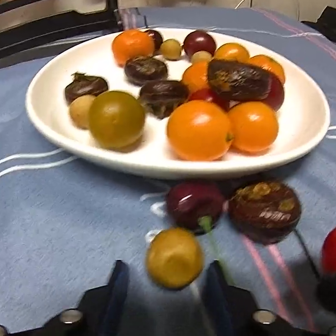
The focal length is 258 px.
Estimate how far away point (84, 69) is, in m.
0.23
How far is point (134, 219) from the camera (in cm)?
14.3
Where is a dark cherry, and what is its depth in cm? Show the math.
Pixel: (195, 203)
Edge pixels: (166, 195), (221, 214)
Apparent span = sqrt((221 - 166)^2 + (214 - 195)^2) = 58 px
Real span: about 2.9 cm
Distance = focal length * real span / apparent span = 258 * 2.9 / 58 = 12.9 cm
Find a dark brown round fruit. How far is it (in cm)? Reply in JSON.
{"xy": [265, 209], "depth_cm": 12.4}
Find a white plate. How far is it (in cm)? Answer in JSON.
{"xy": [52, 109], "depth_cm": 17.7}
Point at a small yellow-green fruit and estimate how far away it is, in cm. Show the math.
Pixel: (175, 258)
Edge pixels: (152, 280), (195, 237)
Apparent span = sqrt((195 - 152)^2 + (280 - 237)^2) = 61 px
Real span: about 2.8 cm
Distance = focal length * real span / apparent span = 258 * 2.8 / 61 = 11.8 cm
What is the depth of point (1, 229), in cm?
13.7
